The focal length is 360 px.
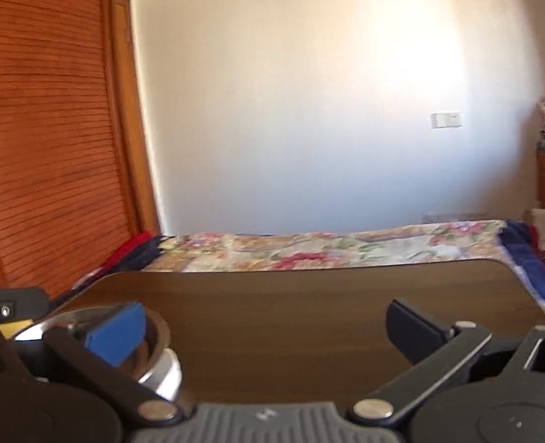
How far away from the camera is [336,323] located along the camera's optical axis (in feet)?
1.270

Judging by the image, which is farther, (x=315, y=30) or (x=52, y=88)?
(x=315, y=30)

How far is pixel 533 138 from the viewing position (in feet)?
5.695

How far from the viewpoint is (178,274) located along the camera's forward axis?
1.909 ft

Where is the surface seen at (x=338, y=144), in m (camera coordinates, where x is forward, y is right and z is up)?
(2.081, 0.388, 0.451)

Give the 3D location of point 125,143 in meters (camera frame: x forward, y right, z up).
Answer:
(1.365, -0.593, 0.314)

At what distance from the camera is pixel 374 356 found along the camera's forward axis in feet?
1.052

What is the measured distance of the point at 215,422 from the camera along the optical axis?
2.14 inches

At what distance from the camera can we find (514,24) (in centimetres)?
157.7

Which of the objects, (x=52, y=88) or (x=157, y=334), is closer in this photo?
(x=157, y=334)

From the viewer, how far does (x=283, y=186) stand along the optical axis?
7.334 ft

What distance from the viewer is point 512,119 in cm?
175.1

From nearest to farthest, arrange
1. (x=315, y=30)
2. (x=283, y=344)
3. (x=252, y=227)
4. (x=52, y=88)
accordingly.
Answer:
(x=283, y=344) < (x=52, y=88) < (x=315, y=30) < (x=252, y=227)

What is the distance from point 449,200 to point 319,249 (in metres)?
1.112

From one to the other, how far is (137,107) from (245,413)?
2510 millimetres

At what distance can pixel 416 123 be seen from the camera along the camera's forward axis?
1.927 m

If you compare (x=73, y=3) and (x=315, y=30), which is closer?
(x=73, y=3)

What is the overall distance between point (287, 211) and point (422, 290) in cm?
186.0

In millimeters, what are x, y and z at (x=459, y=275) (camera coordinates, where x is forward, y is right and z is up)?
(432, 246, -72)

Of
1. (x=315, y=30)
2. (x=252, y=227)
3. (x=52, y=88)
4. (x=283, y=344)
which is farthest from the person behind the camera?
(x=252, y=227)

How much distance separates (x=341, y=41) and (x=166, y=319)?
1.950m

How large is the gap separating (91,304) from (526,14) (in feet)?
8.186

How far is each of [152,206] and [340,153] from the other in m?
1.291
